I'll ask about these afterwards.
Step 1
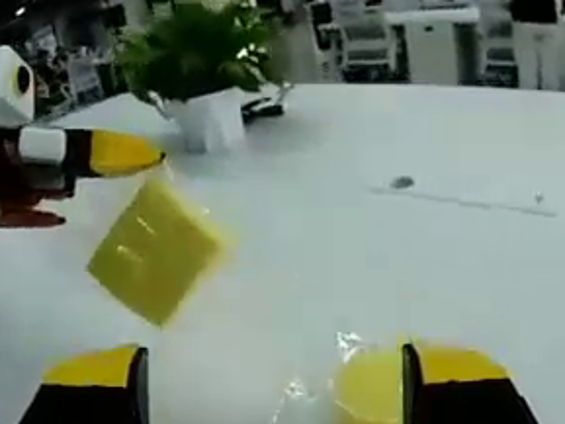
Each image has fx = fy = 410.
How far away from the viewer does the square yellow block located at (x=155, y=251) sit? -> approximately 26.4 cm
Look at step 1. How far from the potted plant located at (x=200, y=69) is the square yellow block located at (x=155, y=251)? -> approximately 59.1 cm
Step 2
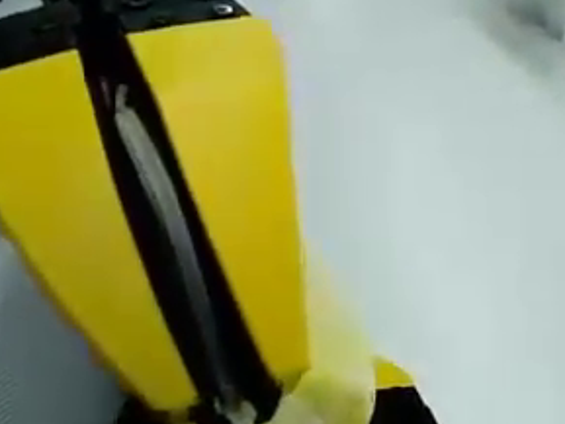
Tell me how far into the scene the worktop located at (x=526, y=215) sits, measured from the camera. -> approximately 36.6 cm
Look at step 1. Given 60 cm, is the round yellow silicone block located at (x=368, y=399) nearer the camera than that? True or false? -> true
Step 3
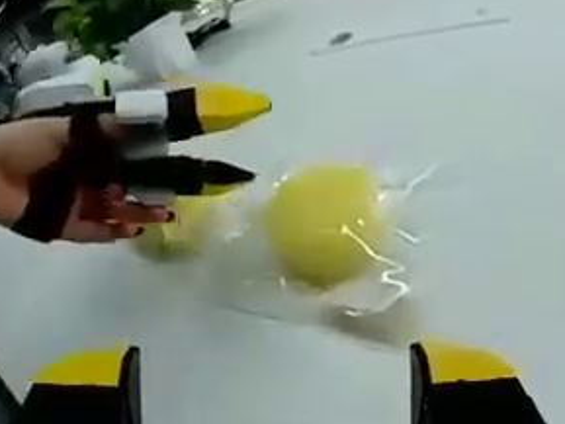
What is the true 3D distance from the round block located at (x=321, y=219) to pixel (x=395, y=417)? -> approximately 12.4 cm
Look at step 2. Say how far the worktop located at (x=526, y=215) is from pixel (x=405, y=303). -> approximately 15.8 cm
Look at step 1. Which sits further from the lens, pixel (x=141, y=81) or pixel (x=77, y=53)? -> pixel (x=77, y=53)
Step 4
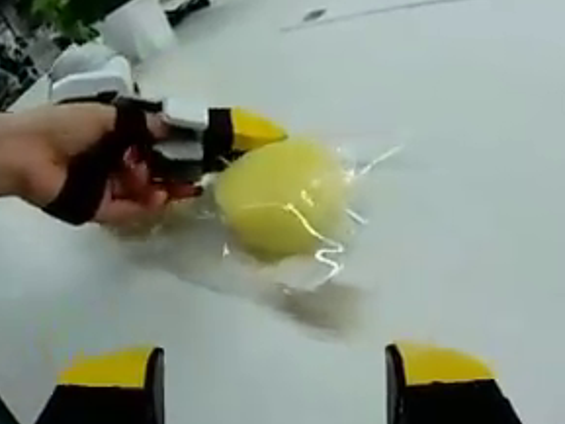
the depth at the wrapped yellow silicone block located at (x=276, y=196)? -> approximately 24.1 cm
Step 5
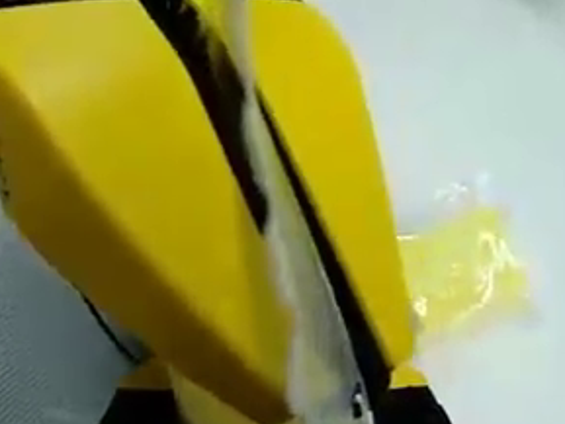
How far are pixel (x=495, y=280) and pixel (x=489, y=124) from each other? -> approximately 18.7 cm
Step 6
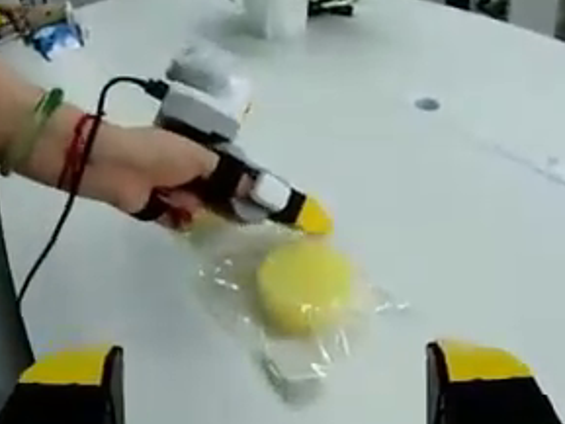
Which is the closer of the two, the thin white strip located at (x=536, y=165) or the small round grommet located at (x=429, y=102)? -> the thin white strip
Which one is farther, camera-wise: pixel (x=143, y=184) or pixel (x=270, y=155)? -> pixel (x=270, y=155)
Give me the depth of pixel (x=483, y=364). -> approximately 9.3 cm
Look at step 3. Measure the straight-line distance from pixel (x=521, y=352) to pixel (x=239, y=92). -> approximately 22.3 cm
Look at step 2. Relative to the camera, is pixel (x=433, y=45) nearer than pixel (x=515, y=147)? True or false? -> false
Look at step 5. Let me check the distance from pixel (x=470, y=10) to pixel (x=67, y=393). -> approximately 62.1 cm
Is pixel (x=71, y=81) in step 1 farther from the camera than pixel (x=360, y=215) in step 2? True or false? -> true
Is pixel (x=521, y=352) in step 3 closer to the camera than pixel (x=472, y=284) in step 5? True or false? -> true
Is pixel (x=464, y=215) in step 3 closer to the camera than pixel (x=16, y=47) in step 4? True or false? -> true
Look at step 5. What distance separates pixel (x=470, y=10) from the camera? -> approximately 46.6 cm
